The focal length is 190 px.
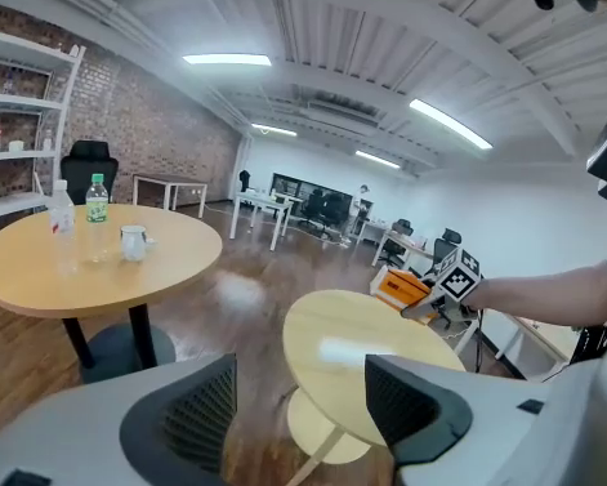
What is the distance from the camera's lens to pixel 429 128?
125.95 inches

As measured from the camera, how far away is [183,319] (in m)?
1.169

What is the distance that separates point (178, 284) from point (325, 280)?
7.215 feet

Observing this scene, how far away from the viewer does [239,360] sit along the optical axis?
3.309 feet

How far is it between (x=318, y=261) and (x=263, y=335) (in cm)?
199.1

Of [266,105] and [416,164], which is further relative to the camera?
[416,164]

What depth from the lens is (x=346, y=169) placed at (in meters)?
5.501

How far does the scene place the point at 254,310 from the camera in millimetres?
1523

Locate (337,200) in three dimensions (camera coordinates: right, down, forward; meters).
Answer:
(0.905, -1.162, 5.201)

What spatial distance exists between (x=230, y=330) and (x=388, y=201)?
5534 millimetres

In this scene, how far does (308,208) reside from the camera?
551.0 centimetres

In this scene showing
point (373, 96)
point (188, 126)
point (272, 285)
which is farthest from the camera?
point (188, 126)

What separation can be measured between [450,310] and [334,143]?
5793 mm

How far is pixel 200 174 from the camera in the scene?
4373mm

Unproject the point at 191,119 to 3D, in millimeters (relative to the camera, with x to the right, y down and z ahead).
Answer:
(-2281, -2596, 3358)

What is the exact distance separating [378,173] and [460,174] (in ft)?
7.750

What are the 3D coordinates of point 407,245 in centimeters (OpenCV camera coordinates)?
(164.0, 2.2, 284.6)

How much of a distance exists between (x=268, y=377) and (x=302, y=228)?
4428mm

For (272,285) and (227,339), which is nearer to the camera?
(227,339)

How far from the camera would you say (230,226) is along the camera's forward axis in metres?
3.635

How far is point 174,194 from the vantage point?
3.601 metres

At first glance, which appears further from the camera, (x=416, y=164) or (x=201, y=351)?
(x=416, y=164)

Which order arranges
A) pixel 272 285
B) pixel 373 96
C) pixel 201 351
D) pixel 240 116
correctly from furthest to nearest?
pixel 240 116 → pixel 373 96 → pixel 272 285 → pixel 201 351
